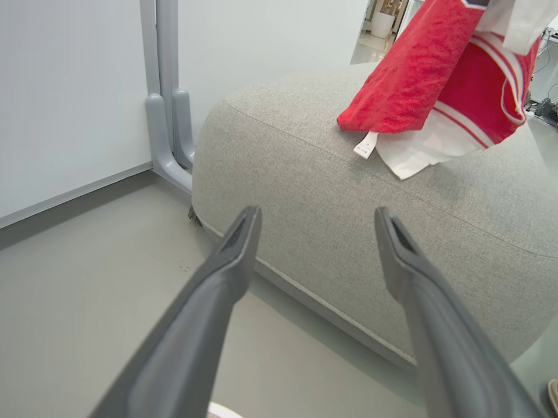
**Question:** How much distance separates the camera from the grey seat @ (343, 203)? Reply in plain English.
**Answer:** The range from the camera to the grey seat @ (343, 203) is 342 mm.

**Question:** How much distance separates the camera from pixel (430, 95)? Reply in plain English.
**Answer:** The range from the camera to pixel (430, 95) is 278 mm.

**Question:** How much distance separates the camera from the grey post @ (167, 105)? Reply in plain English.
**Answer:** The range from the camera to the grey post @ (167, 105) is 657 mm.

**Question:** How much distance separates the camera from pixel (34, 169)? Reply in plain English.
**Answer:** The range from the camera to pixel (34, 169) is 508 mm.

